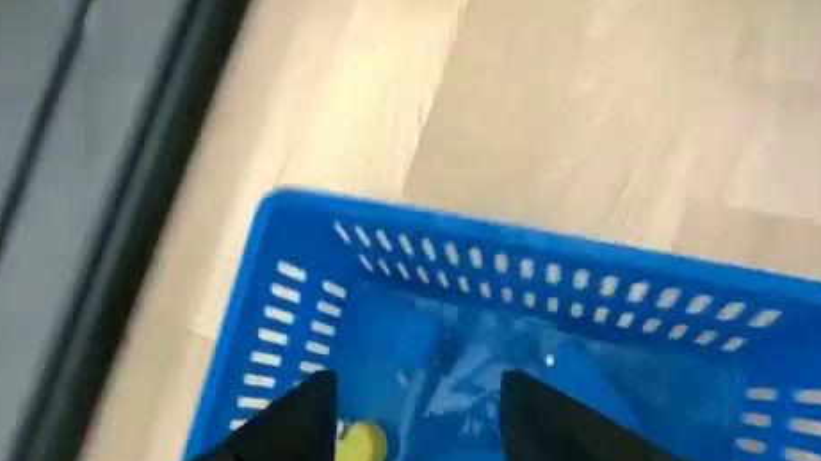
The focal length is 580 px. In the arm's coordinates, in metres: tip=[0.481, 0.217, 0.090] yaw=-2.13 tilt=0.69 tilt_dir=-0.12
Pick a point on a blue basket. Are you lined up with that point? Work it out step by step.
Blue basket: pixel (732, 358)
Where the gripper would land if lowered vertically: (484, 419)
Offset right in the picture ≈ 0.072 m
Offset up in the picture ≈ 0.015 m
Picture right, in the arm's axes = (cos(yaw), sin(yaw)) = (cos(-2.13), sin(-2.13)) = (-0.531, -0.848)
Picture up, in the arm's axes = (-sin(yaw), cos(yaw)) = (0.848, -0.531)
Move = offset right × picture right + offset up × picture up = 0.072 × (-0.531, -0.848) + 0.015 × (0.848, -0.531) = (-0.026, -0.069) m
Target = tip + move = (0.481, 0.217) + (-0.026, -0.069) = (0.455, 0.148) m
Distance to move = √((-0.026)² + (-0.069)²) = 0.074 m
Lined up (within 0.02 m)? 0.074 ≥ 0.02, so no
